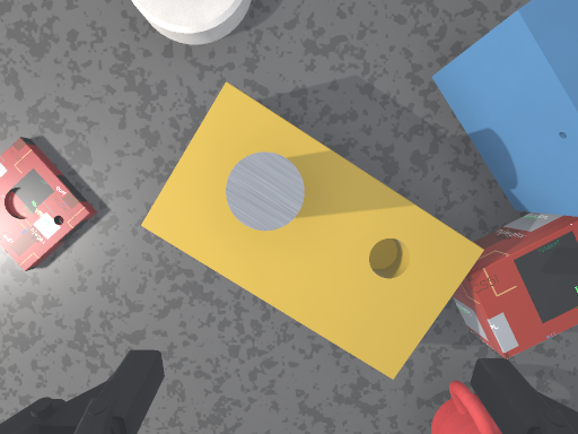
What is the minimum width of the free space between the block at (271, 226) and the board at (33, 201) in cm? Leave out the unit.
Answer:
6
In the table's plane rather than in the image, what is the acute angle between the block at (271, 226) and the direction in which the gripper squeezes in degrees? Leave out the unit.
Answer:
31
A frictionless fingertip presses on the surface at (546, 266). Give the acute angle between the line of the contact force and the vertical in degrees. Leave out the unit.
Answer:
0
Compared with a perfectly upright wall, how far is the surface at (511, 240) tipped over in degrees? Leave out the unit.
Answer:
0
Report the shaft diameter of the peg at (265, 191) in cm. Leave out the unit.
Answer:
4
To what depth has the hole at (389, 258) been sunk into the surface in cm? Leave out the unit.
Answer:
2
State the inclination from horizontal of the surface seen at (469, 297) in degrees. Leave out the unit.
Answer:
90
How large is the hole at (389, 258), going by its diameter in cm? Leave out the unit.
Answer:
3
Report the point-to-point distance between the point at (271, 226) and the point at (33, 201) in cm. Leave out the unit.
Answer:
21
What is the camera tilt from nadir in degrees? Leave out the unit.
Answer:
5
